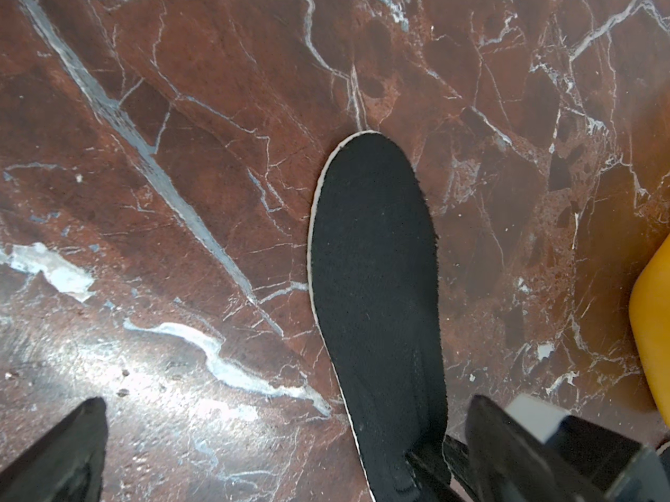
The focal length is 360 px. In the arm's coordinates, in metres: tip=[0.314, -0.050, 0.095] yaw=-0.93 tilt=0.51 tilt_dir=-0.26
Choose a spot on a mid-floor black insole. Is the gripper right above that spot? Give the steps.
Mid-floor black insole: at (373, 268)
Where the gripper would land: (218, 300)
Error right in the image: about 0.083 m
Error up in the image: about 0.007 m
Image right, in the arm's axes = (cos(yaw), sin(yaw)) = (cos(-0.93), sin(-0.93)) = (0.598, -0.802)
Image up, in the arm's axes = (-sin(yaw), cos(yaw)) = (0.802, 0.598)
Move = error right * image right + error up * image up = 0.083 * (0.598, -0.802) + 0.007 * (0.802, 0.598) = (0.055, -0.062) m
Goal = tip + move = (0.314, -0.050) + (0.055, -0.062) = (0.369, -0.112) m
Length of the move = sqrt(0.055^2 + (-0.062)^2) = 0.083 m
Lined up (within 0.02 m)? 0.083 >= 0.02, so no
